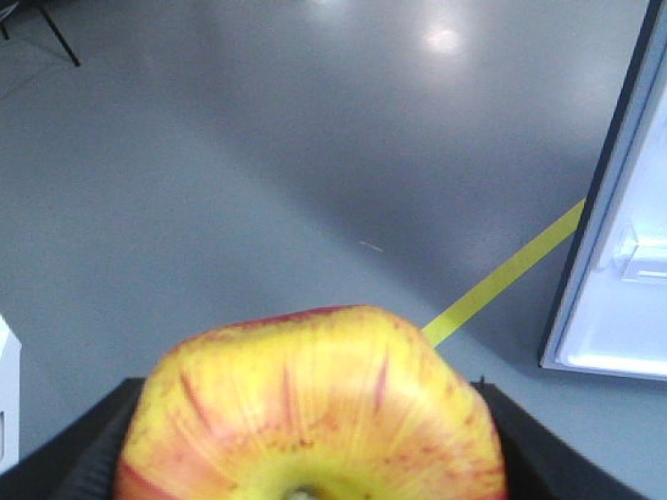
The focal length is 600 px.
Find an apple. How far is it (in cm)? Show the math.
Location: (306, 448)
Opposite edges: (123, 445), (499, 445)
Size in the image = 499 - 123 = 376 px
Real size ~ 5.6 cm
Depth = focal length * real size / size in the image = 600 * 5.6 / 376 = 8.9 cm
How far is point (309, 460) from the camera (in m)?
0.09
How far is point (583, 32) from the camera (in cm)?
228.8
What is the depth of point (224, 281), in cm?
156.7
